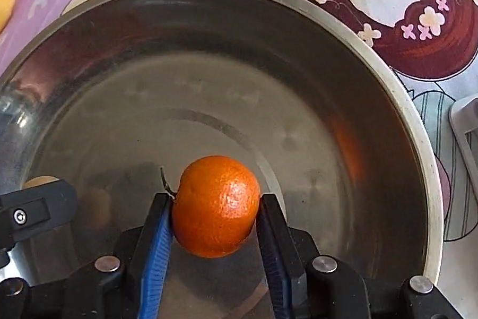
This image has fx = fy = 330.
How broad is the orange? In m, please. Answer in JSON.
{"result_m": 0.029}
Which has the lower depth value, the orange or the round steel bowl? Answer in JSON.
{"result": "orange"}
